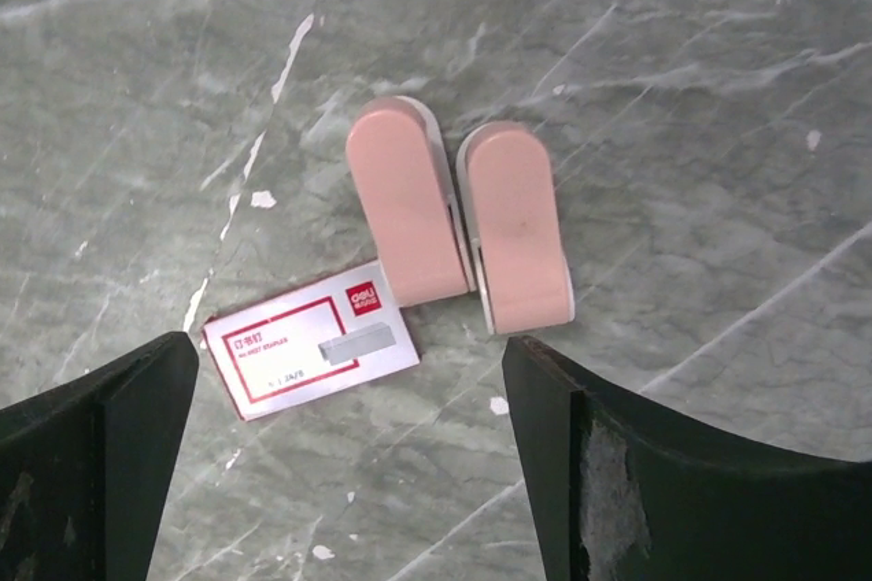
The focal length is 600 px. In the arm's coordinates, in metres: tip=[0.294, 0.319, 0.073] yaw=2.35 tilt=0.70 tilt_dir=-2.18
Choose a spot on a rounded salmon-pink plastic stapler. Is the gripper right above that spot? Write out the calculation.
Rounded salmon-pink plastic stapler: pixel (502, 158)
Spot straight below the gripper: (376, 302)
Gap right in the picture ≈ 0.037 m
Gap up in the picture ≈ 0.048 m
Picture right, in the arm's axes = (cos(yaw), sin(yaw)) = (cos(2.35), sin(2.35)) = (-0.703, 0.711)
Picture up, in the arm's axes = (-sin(yaw), cos(yaw)) = (-0.711, -0.703)
Move = gap right × picture right + gap up × picture up = 0.037 × (-0.703, 0.711) + 0.048 × (-0.711, -0.703) = (-0.060, -0.007) m
New position = tip + move = (0.294, 0.319) + (-0.060, -0.007) = (0.234, 0.312) m
Length of the move = √((-0.060)² + (-0.007)²) = 0.060 m
Lined up (within 0.02 m)? 0.060 ≥ 0.02, so no
